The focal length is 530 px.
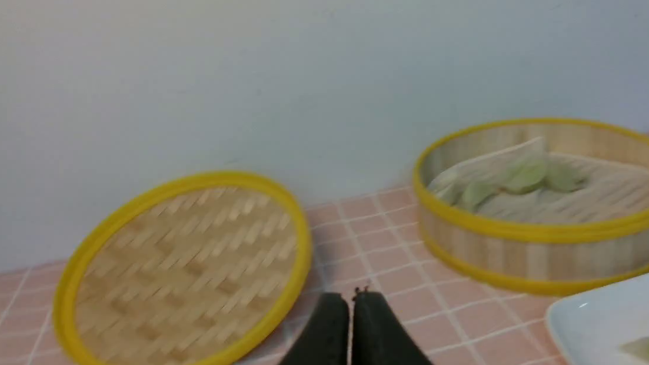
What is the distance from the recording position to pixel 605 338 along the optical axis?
40.2 cm

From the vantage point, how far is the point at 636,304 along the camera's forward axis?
43.0 cm

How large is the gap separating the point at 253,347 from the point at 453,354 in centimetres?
16.4

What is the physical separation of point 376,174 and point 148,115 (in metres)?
0.282

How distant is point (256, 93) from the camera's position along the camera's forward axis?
1.967 feet

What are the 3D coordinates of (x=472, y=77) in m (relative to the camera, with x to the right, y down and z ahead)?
(0.180, -0.128, 0.649)

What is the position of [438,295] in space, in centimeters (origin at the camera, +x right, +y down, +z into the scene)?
(10.5, 10.5, 48.7)

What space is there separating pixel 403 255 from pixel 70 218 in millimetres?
385

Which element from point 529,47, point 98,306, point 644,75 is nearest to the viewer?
point 98,306

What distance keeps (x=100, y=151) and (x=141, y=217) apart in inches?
3.37

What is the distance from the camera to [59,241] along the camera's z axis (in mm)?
637

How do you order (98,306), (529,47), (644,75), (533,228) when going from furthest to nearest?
1. (644,75)
2. (529,47)
3. (98,306)
4. (533,228)

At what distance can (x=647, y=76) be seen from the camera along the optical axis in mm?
703

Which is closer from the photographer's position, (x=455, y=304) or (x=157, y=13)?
(x=455, y=304)

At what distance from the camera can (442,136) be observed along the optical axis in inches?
26.72

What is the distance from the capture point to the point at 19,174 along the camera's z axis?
23.14 inches

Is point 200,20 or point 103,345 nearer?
point 103,345

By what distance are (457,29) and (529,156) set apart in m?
0.171

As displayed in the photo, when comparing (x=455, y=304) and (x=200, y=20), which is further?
(x=200, y=20)

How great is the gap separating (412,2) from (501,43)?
0.420 ft

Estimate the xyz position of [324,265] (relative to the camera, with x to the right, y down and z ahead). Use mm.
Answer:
(0, 88, 559)

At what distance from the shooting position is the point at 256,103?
0.606m

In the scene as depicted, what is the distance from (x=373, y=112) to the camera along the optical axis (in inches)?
25.27
